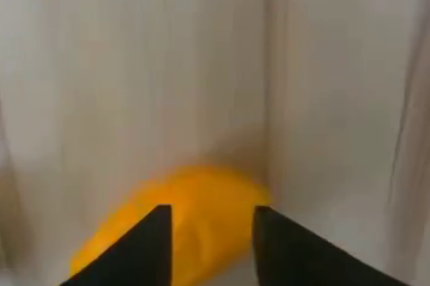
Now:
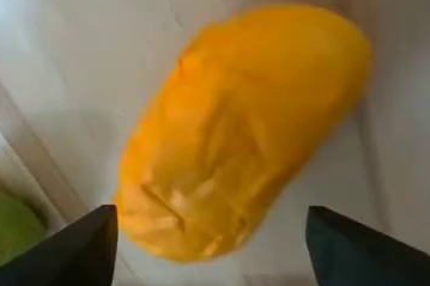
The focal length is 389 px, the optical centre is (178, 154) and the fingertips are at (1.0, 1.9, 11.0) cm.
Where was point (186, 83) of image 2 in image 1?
[167, 198]
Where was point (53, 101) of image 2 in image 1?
[45, 157]
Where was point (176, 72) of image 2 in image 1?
[164, 186]
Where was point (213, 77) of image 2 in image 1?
[188, 205]
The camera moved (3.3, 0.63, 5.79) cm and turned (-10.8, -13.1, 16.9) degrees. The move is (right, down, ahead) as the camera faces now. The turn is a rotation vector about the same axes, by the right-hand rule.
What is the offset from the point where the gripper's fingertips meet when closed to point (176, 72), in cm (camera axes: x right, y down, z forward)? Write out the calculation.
In image 1: (164, 186)
Lens distortion: small
Without the rotation = (164, 186) rotated by (10.8, 13.1, -16.9) degrees = (252, 103)
Disparity in x = 252 - 176 = 76 px
Pixels from centre = 252 - 178 = 74 px
Depth = (focal length * move right - pixels from centre * move ahead) / disparity = (389 * 3.3 - 74 * 5.79) / 76 = (1283.7 - 428.46) / 76 = 855.24 / 76 = 11.3 cm
Right of the camera = (x - centre x) * depth / focal length = (176 - 178) * 11.3 / 389 = -0.1 cm
Down from the camera = (y - centre y) * depth / focal length = (72 - 154) * 11.3 / 389 = -2.4 cm
Offset = (right, down, depth) - fingertips = (-0.1, -2.4, 11.3) - (1.0, 1.9, 11.0) = (-1.1, -4.3, 0.3) cm
Is that point where the fingertips would close? no
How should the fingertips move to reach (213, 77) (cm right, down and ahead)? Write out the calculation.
In image 1: (188, 205)
Lens distortion: small
Without the rotation = (188, 205) rotated by (10.8, 13.1, -16.9) degrees = (282, 114)
Disparity in x = 282 - 213 = 69 px
Pixels from centre = 282 - 178 = 104 px
Depth = (focal length * move right - pixels from centre * move ahead) / disparity = (389 * 3.3 - 104 * 5.79) / 69 = (1283.7 - 602.16) / 69 = 681.54 / 69 = 9.9 cm
Right of the camera = (x - centre x) * depth / focal length = (213 - 178) * 9.9 / 389 = 0.9 cm
Down from the camera = (y - centre y) * depth / focal length = (77 - 154) * 9.9 / 389 = -2.0 cm
Offset = (right, down, depth) - fingertips = (0.9, -2.0, 9.9) - (1.0, 1.9, 11.0) = (-0.1, -3.9, -1.1) cm
Is that point where the fingertips would close? no
